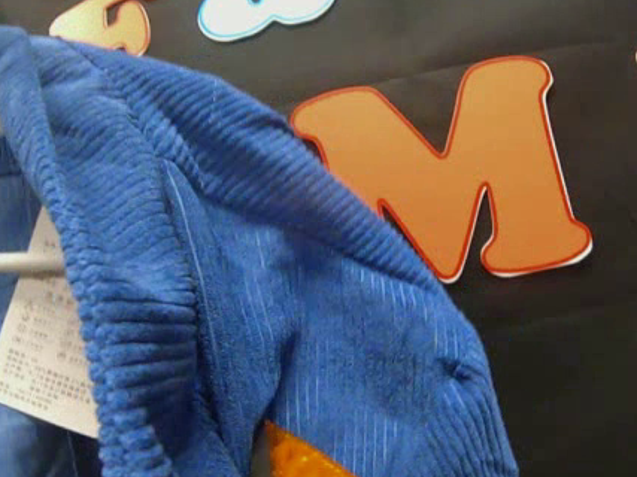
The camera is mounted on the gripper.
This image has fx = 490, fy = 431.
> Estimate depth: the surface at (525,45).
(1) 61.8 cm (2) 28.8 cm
1
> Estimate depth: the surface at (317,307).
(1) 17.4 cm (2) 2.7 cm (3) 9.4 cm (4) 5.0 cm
1
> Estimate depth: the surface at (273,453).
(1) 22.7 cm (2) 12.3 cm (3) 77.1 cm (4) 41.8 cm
2
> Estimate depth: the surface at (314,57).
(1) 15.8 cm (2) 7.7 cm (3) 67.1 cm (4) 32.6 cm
3
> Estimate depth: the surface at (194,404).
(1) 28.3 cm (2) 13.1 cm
2
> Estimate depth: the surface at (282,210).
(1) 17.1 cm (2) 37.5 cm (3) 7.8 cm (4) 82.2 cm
1
